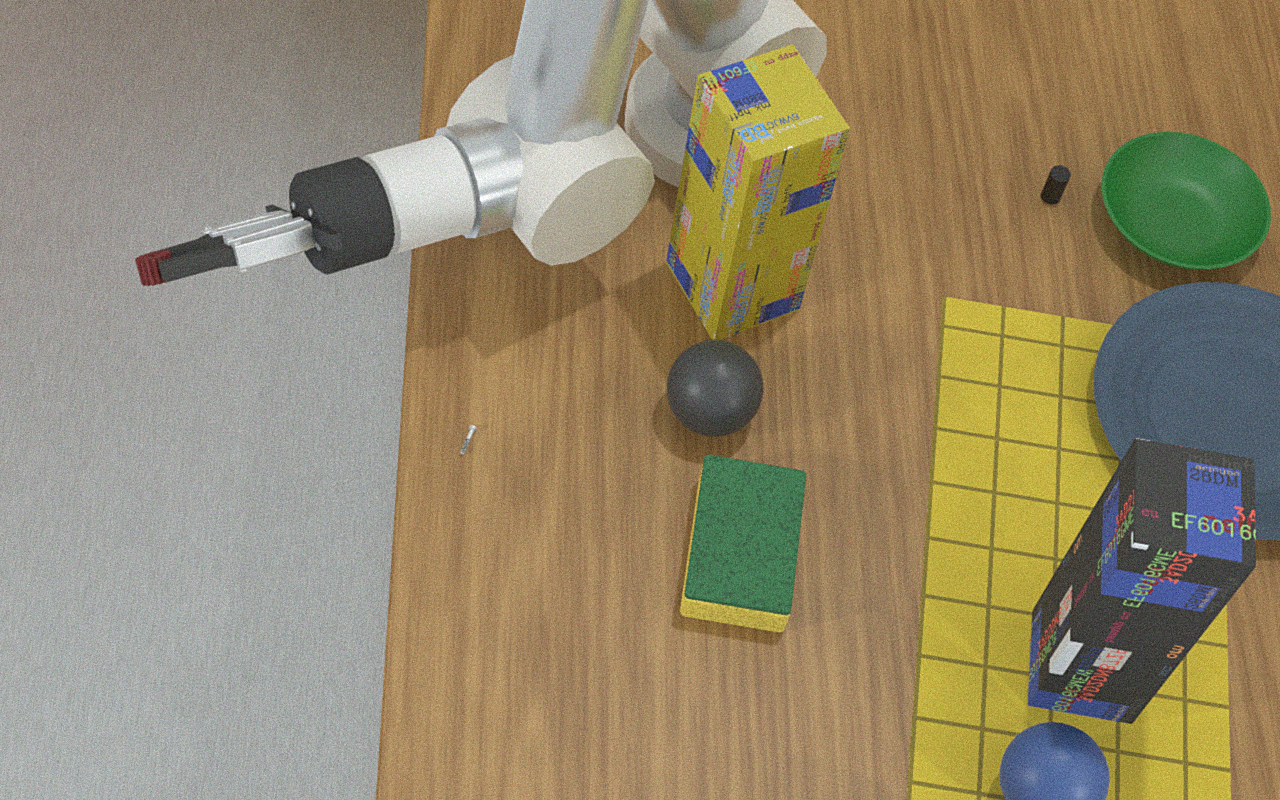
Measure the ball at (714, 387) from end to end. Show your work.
True size ≈ 6.5 cm
Endpoints: (681, 422), (748, 354)
Apparent size = √((748 - 681)² + (422 - 354)²) = 95 px
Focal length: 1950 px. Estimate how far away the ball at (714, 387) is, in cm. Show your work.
Depth = focal length × true size / apparent size = 1950 × 6.5 / 95 = 133.4 cm
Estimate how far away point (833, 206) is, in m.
1.471
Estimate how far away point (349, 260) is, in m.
1.249
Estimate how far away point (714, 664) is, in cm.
126.4
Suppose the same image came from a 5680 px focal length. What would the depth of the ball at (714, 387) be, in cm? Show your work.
Depth = focal length × true size / apparent size = 5680 × 6.5 / 95 = 388.6 cm
